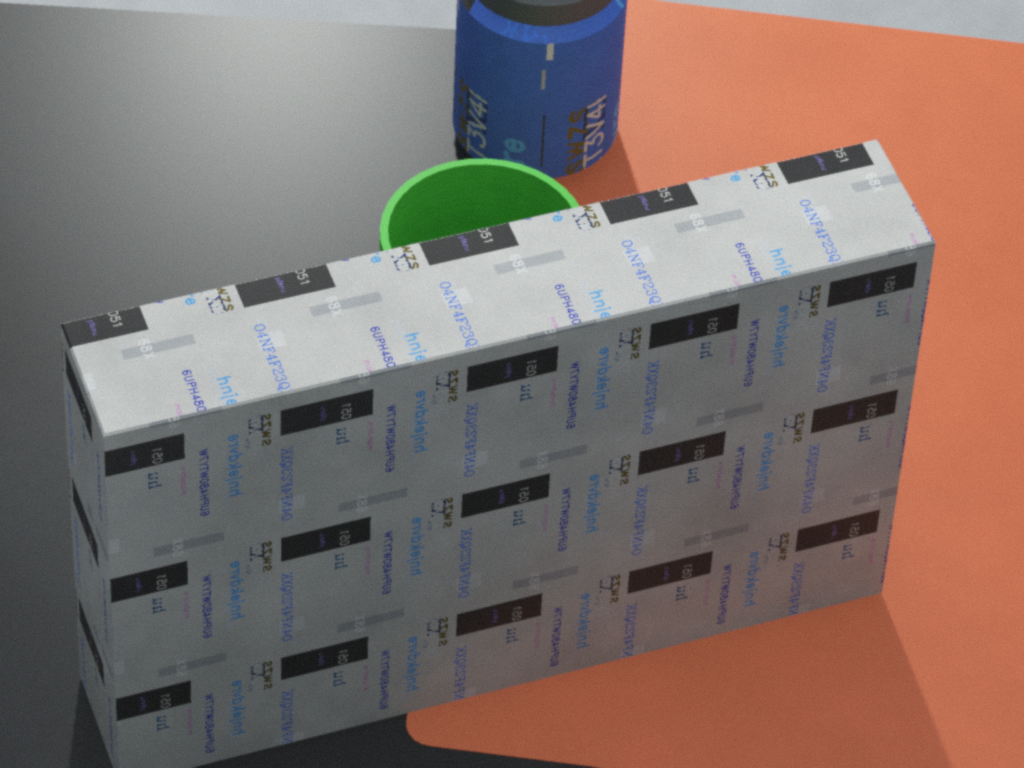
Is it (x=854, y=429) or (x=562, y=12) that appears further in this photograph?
(x=562, y=12)

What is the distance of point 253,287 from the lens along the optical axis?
5.071 ft

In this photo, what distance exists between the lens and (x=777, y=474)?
64.55 inches

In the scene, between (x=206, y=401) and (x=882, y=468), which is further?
(x=882, y=468)

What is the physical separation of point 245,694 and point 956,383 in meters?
0.339

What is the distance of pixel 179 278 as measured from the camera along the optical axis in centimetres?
181.5

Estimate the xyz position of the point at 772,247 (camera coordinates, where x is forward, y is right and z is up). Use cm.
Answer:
(156.8, 9.1, 4.8)

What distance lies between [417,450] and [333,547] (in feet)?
0.169

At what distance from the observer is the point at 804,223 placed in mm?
1576

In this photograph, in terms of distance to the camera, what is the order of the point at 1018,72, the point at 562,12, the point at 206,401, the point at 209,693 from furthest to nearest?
the point at 1018,72 → the point at 562,12 → the point at 209,693 → the point at 206,401

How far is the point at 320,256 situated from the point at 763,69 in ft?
0.717

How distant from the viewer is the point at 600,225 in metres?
1.572

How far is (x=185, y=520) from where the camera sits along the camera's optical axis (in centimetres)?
154.4

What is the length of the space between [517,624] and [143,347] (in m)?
0.206

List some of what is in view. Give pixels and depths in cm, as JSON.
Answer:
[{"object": "box", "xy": [490, 455], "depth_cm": 157.5}]

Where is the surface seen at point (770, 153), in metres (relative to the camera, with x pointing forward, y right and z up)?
(1.875, 0.108, 0.096)

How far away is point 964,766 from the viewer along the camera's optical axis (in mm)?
1663

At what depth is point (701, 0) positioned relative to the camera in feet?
9.252
